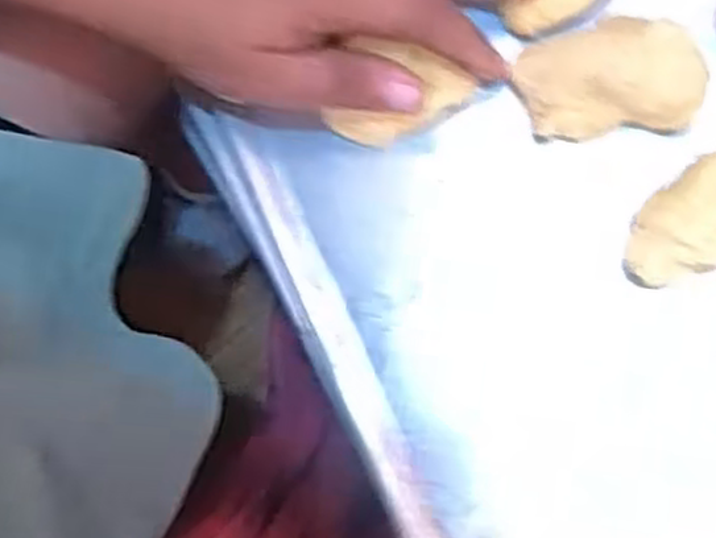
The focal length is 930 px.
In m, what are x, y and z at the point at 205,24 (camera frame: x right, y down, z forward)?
(-0.051, -0.087, 0.345)

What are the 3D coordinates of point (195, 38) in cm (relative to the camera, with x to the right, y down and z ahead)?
(-5.6, -8.3, 35.1)

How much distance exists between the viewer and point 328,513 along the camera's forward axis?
0.590 meters

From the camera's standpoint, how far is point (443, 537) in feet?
1.117

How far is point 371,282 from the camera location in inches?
14.27

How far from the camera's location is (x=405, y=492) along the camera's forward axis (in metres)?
0.346

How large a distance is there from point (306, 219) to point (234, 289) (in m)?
0.458

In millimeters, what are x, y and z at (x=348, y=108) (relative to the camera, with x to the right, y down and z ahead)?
(-1, -60, 354)

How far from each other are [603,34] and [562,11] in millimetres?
25

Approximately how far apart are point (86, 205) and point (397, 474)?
170 millimetres

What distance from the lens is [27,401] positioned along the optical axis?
34.1 centimetres

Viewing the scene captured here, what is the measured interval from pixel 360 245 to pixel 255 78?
0.073 m

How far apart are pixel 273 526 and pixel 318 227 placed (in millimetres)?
228

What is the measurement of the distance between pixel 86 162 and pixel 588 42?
21.0 cm

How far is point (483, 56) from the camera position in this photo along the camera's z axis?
0.348m

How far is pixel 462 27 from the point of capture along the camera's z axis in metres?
0.343

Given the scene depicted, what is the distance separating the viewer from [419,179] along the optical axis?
368mm

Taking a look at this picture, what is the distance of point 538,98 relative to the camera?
0.347 meters
